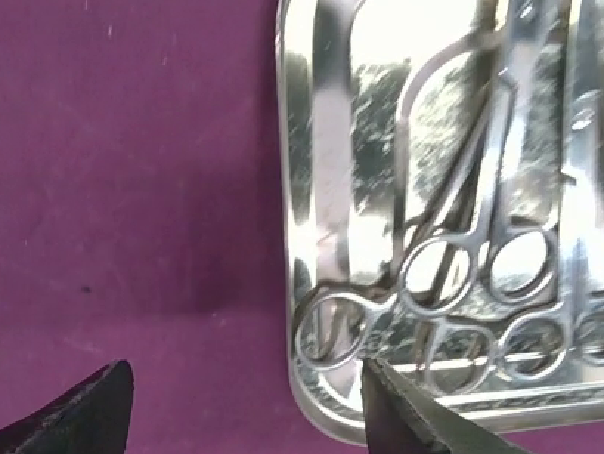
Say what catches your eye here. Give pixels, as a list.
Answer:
- ring handles [470, 266]

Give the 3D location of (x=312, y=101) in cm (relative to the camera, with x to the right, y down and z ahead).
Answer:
(0.3, -3.4, 16.1)

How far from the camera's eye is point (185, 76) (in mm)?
158

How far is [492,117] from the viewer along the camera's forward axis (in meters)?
0.171

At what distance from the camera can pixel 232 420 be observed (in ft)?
0.629

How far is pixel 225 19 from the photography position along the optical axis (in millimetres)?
156

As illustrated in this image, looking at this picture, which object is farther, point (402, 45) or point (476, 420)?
point (476, 420)

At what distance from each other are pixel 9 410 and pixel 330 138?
0.134 meters

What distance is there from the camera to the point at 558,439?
0.695 feet

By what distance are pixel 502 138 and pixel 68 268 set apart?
134 mm

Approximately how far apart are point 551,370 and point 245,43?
0.149 metres

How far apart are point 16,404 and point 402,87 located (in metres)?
0.155

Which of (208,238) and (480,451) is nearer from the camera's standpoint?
(480,451)

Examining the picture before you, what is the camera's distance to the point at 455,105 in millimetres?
170

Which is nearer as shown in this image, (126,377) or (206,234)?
(126,377)

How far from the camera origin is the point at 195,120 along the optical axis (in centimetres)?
16.2

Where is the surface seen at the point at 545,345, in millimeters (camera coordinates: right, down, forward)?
(84, 41, 198)

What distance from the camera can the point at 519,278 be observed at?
189 millimetres
